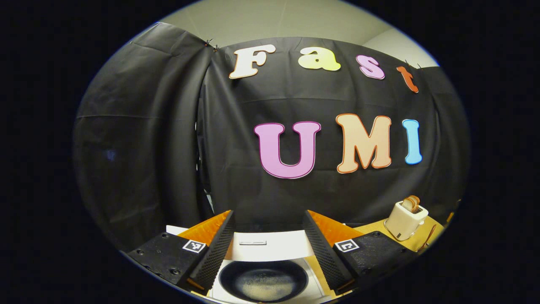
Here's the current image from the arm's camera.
**Can you tell how far point (267,99) is from the camera?
A. 58.2 cm
B. 130.2 cm
C. 87.0 cm**
A

**Camera-wise, point (322,153) or point (242,112), which is closer?
A. point (242,112)
B. point (322,153)**
B

**distance camera point (291,102)
A. 102.0 cm
B. 55.1 cm**
B

